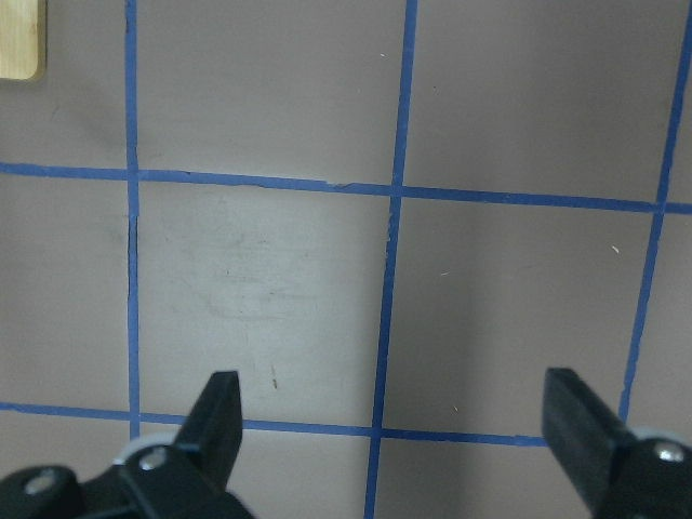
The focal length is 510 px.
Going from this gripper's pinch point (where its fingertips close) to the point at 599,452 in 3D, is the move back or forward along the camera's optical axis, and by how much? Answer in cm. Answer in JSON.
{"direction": "back", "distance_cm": 4.9}

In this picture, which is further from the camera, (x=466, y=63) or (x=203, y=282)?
(x=203, y=282)

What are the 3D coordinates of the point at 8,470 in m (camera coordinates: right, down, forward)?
(-0.353, 0.217, 0.511)

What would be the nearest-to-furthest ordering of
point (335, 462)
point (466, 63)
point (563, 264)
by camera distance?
point (466, 63) → point (563, 264) → point (335, 462)

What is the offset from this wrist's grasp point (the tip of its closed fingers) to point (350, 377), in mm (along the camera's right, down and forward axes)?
(-15, 77, 330)

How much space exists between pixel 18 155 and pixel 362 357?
0.363 m

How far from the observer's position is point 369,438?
500mm

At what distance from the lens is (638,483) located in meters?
0.088

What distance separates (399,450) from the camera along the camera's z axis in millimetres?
503

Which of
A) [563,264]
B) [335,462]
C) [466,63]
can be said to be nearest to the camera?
[466,63]

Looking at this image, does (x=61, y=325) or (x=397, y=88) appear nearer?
(x=397, y=88)

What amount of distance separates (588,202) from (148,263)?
1.333 ft

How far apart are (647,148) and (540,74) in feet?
0.385

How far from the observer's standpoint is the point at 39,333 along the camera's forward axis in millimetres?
483

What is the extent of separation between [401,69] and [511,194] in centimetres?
14.7

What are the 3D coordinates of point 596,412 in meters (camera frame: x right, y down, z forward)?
(0.055, 0.035, 0.116)

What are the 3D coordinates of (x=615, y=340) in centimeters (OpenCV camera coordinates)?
(24.8, 7.8, 47.9)

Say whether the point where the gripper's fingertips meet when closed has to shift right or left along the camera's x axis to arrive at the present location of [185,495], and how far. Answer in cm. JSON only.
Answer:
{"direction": "left", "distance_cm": 4.0}

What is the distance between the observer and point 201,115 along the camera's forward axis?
0.445m

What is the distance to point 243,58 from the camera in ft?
1.430

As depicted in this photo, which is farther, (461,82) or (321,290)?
(321,290)

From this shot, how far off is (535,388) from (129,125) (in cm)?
44.9

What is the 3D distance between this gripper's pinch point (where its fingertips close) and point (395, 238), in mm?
310

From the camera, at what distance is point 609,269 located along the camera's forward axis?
0.467m

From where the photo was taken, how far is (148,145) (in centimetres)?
45.0

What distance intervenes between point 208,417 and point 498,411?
0.431m

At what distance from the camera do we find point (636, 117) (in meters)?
0.442
